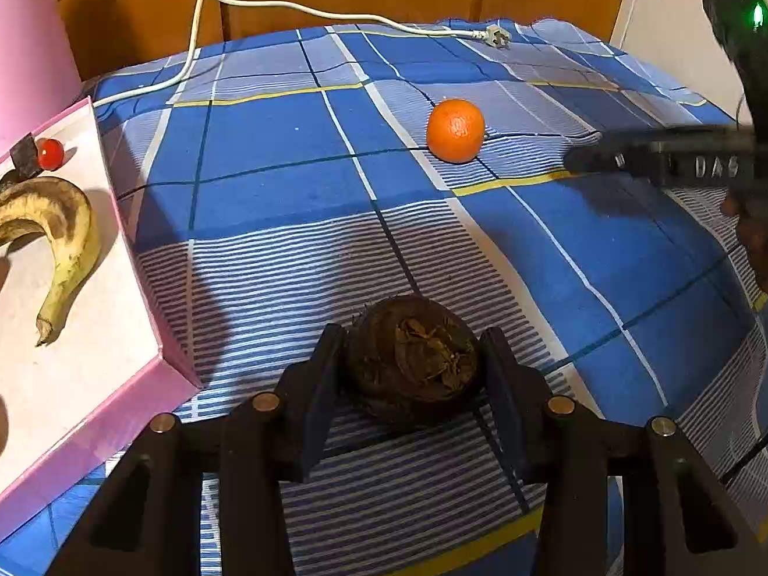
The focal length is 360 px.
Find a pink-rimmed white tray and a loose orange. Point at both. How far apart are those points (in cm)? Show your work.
Pink-rimmed white tray: pixel (124, 347), depth ≈ 10.1 cm
Loose orange: pixel (456, 129), depth ≈ 19.4 cm
Gap in the image plane ≈ 17.2 cm
Depth gap = 19.4 − 10.1 = 9.3 cm
Total distance = √(gap in the image plane² + depth gap²) = √(17.2² + 9.3²) = 19.6 cm
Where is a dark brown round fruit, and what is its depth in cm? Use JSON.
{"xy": [415, 359], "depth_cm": 9.8}
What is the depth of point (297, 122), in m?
0.234
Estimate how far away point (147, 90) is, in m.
0.257
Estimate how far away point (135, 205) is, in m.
0.153
